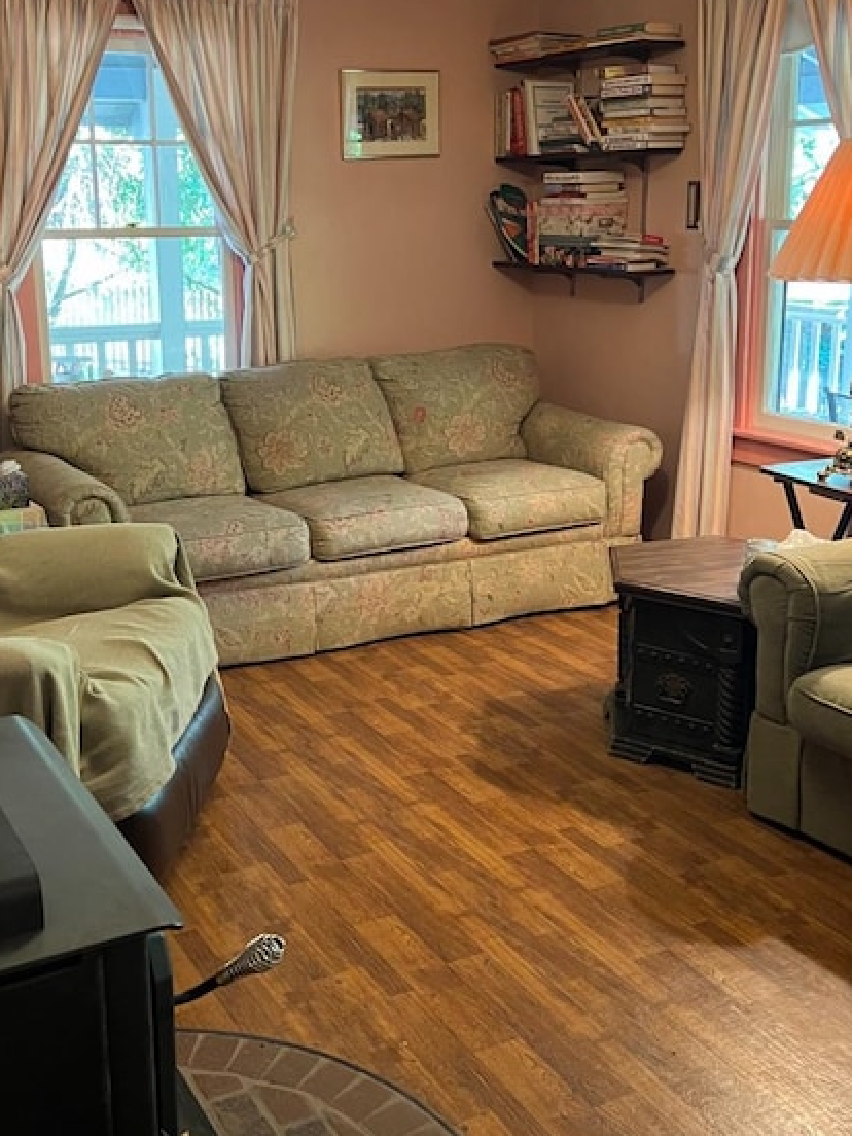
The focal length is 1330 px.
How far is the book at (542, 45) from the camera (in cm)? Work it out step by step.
Opposite edges: (488, 50), (584, 39)
Real size ≈ 35.8 cm
Apparent size = √((584 − 488)² + (50 − 39)²) = 97 px
Distance = focal length × real size / apparent size = 1330 × 35.8 / 97 = 490.9 cm
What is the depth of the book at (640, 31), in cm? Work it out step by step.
Opposite edges: (587, 35), (682, 38)
Real size ≈ 32.2 cm
Apparent size = √((682 − 587)² + (38 − 35)²) = 95 px
Distance = focal length × real size / apparent size = 1330 × 32.2 / 95 = 450.8 cm
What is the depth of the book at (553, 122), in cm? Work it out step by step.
Opposite edges: (552, 80), (552, 152)
Real size ≈ 27.2 cm
Apparent size = 152 − 80 = 72 px
Distance = focal length × real size / apparent size = 1330 × 27.2 / 72 = 502.4 cm
